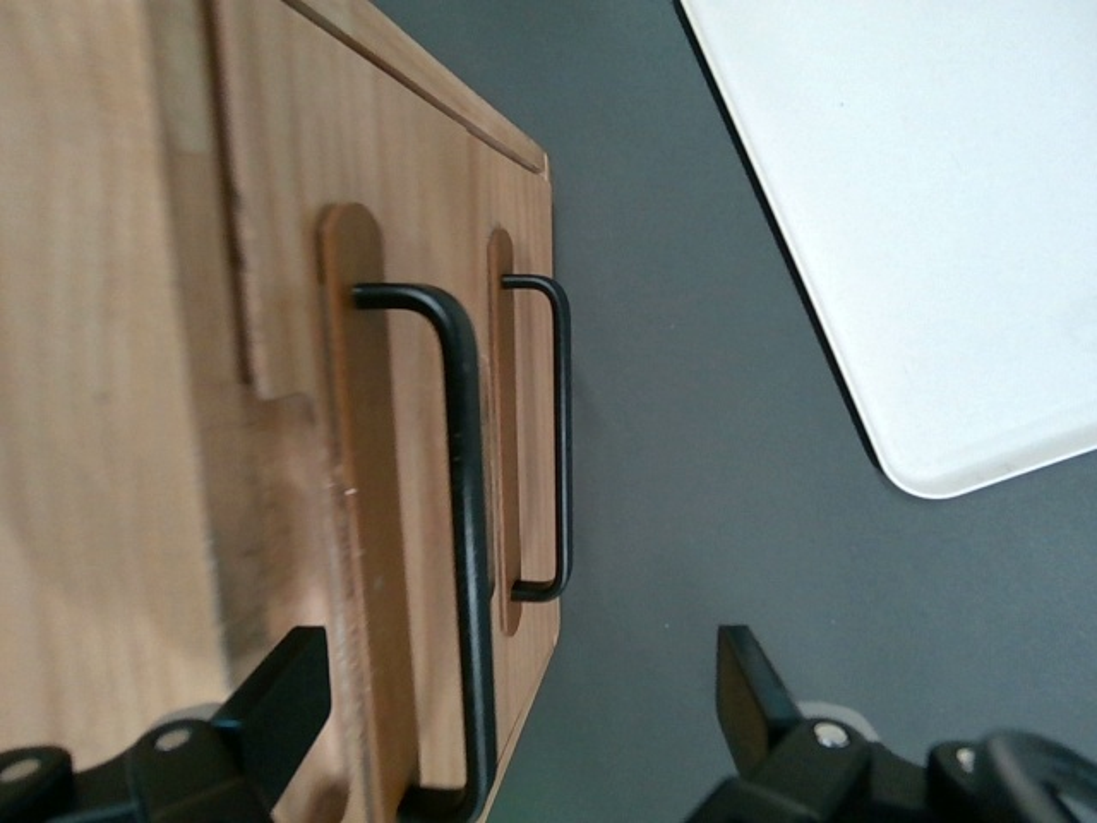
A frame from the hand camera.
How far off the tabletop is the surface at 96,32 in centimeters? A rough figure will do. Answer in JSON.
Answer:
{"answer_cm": 34}
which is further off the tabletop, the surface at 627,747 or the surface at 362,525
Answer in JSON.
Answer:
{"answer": "surface at 362,525"}
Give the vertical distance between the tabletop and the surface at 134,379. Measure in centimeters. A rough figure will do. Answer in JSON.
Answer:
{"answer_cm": 34}
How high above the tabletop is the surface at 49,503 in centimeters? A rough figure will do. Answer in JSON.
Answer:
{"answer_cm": 34}
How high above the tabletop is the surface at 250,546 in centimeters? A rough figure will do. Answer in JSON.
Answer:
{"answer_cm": 33}
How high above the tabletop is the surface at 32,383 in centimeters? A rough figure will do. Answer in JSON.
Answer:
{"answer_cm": 34}
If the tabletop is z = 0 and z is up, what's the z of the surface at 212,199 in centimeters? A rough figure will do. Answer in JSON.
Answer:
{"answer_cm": 32}
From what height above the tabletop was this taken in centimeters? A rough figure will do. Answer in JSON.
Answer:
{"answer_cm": 44}
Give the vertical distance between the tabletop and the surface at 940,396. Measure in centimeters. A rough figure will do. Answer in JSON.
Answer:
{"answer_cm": 0}
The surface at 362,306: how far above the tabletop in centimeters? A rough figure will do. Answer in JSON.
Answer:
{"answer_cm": 28}
